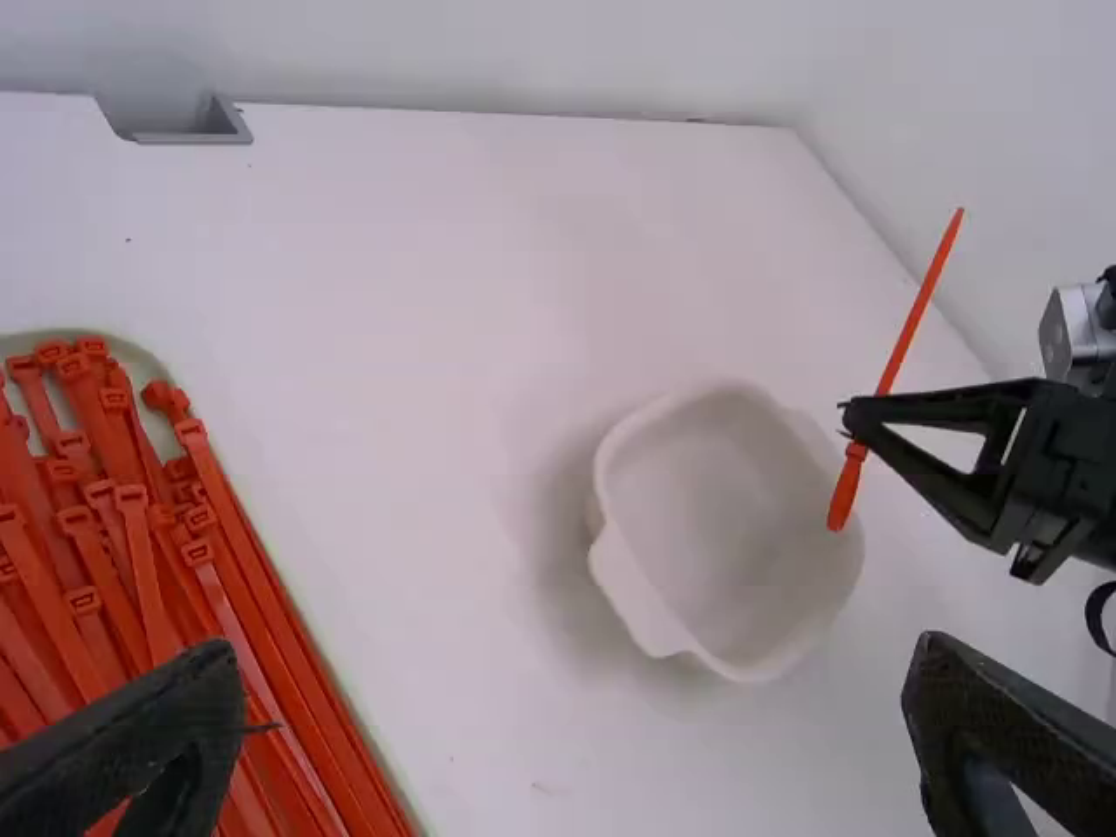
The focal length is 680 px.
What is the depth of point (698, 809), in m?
0.307
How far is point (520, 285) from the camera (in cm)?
42.8
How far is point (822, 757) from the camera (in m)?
0.363
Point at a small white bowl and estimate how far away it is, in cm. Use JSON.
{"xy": [715, 525], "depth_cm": 40.8}
